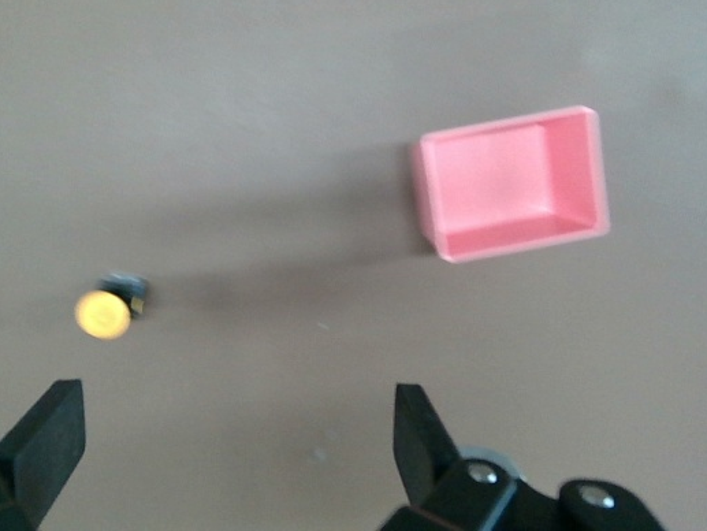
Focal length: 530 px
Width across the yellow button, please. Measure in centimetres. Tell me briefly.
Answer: 4.4 centimeters wide.
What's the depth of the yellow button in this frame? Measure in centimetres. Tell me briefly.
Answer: The depth is 43.9 centimeters.
